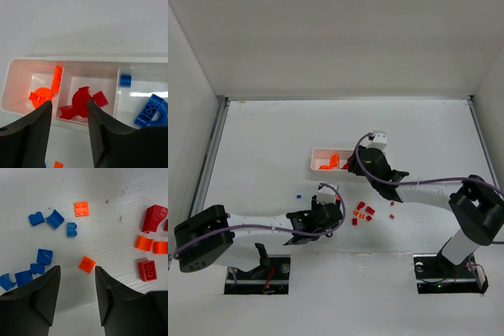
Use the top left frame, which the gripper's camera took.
By how much, and which way, is the white tray at 87,59 off to the side of the gripper?
A) right: 0.024 m
B) left: 0.024 m
Answer:
A)
Would moving the gripper 0.09 m in its pointing direction leave it still before the white tray at 87,59?
A) Yes
B) No
Answer:
B)
